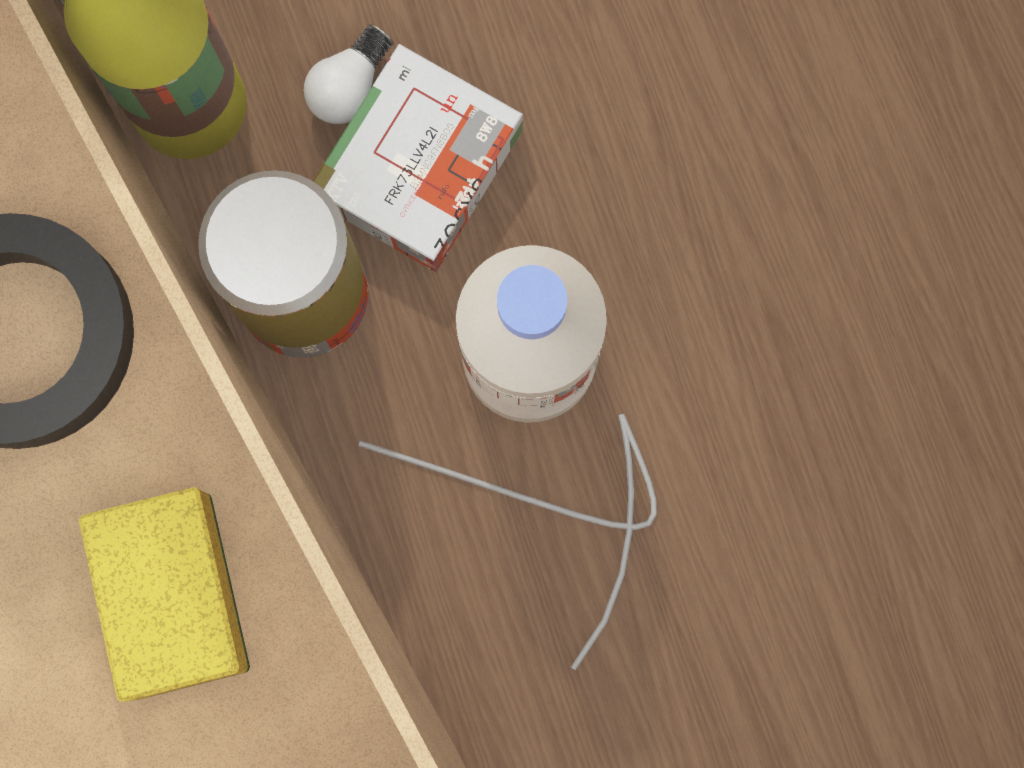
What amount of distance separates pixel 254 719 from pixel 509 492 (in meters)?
0.17

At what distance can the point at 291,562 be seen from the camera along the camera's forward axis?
874 mm

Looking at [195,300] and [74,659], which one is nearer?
[195,300]

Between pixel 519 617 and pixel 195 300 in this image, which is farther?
pixel 519 617

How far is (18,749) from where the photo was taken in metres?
0.86

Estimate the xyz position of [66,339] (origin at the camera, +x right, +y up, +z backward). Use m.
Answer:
(-0.226, 0.023, -0.891)

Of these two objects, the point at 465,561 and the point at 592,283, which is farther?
the point at 465,561

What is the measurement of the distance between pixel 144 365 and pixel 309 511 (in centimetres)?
17.6

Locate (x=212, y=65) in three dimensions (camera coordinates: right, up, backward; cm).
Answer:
(-14.0, 14.9, -82.1)

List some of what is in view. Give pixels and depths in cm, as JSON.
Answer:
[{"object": "sponge", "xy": [163, 594], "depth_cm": 83.5}]

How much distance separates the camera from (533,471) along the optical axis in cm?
88.4

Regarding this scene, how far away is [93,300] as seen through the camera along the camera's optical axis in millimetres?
870

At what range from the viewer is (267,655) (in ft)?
2.85

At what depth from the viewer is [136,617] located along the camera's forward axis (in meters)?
0.83

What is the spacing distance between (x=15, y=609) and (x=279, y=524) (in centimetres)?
13.7

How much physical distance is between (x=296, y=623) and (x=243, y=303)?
18.2 centimetres

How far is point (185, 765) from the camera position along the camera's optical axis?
86.0cm

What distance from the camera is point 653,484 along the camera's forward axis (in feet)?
2.90
